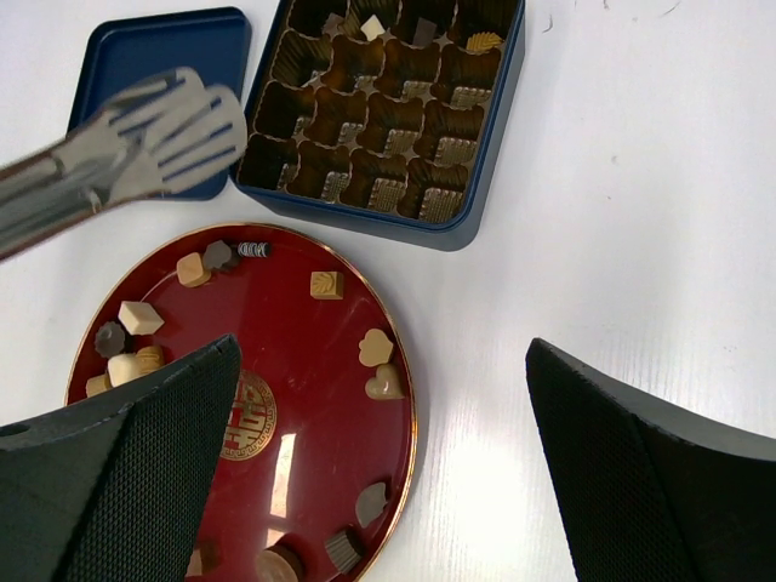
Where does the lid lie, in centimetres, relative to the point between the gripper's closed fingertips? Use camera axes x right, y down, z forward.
(-17.1, -25.7, 30.3)
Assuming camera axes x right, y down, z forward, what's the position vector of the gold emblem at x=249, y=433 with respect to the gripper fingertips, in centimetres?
(-10.7, 9.4, 22.0)
